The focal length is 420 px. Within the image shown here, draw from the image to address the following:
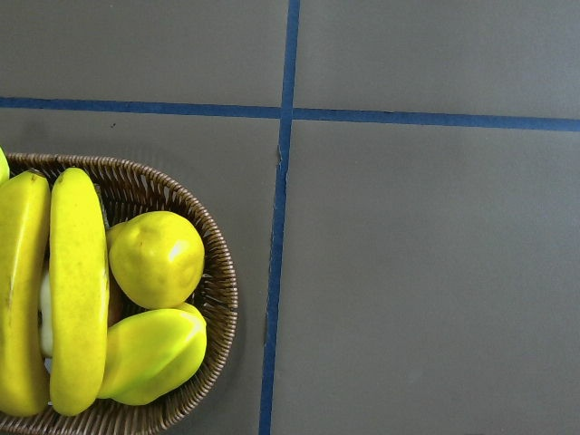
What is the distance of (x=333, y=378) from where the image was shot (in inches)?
14.20

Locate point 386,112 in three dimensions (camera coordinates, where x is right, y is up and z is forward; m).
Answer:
(0.082, 0.089, 0.361)

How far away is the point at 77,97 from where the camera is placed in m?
0.39

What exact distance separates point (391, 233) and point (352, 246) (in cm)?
3.5

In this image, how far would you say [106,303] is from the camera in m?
0.29

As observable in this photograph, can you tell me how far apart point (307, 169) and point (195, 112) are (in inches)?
4.48

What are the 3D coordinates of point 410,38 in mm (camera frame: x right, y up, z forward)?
(102, 152, 359)

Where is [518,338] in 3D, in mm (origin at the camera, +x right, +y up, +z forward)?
(189, -102, 348)

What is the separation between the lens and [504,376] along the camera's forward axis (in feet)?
1.14

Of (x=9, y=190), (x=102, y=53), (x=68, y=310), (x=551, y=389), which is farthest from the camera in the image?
(x=102, y=53)

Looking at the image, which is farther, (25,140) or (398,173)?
(25,140)

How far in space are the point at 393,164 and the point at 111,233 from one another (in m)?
0.24

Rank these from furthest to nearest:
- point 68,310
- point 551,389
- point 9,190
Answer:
point 551,389 > point 9,190 > point 68,310

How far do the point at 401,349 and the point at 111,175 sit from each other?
0.931 ft

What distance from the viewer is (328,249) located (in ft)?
1.19

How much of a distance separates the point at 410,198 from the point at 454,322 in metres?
0.11

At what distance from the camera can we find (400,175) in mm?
358

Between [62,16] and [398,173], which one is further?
[62,16]

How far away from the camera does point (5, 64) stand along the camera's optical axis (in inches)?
15.53

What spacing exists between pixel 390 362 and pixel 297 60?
273 millimetres

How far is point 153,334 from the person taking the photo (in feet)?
1.00

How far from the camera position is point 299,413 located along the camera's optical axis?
1.189 feet

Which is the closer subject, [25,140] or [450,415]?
[450,415]
